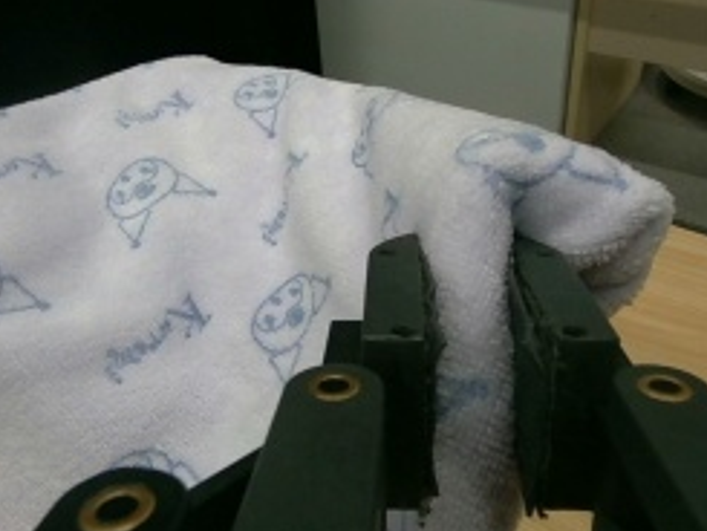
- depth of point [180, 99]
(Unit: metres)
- 0.181 m.
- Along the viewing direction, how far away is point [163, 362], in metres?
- 0.134 m.
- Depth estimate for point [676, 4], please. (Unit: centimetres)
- 119.2 cm.
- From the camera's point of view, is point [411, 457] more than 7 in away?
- No.
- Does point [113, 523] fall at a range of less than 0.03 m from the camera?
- No.
